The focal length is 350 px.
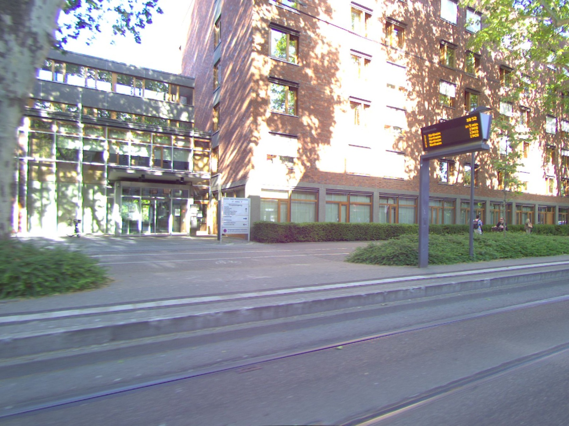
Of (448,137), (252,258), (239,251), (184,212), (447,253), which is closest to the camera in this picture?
(448,137)

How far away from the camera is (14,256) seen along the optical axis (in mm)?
5680

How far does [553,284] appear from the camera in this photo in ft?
25.4

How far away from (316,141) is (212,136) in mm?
8362

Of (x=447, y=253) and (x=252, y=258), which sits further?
(x=252, y=258)

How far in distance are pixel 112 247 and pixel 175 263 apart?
484cm

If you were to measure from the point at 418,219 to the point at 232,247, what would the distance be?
27.7ft

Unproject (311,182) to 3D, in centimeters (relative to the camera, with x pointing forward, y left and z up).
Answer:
(2161, -168, 184)

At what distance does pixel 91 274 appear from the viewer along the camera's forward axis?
21.9 ft

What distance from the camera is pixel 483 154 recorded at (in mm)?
29925

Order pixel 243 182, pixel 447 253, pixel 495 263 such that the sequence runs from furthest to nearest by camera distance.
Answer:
pixel 243 182 > pixel 447 253 > pixel 495 263

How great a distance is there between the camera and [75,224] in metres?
20.6

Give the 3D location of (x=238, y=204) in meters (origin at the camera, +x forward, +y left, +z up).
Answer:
(18.38, 2.41, 0.42)

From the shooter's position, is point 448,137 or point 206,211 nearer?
point 448,137

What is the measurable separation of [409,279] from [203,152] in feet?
80.5

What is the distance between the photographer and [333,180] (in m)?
22.4

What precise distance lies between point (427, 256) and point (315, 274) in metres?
4.30

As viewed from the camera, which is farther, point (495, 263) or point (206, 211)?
point (206, 211)

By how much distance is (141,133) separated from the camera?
81.8ft

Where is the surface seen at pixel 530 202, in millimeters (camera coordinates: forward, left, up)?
(34003, -24753, 970)

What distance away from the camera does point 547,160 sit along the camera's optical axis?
116 feet

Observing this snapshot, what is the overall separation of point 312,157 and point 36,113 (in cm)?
1676

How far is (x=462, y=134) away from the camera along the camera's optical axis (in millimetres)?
7855
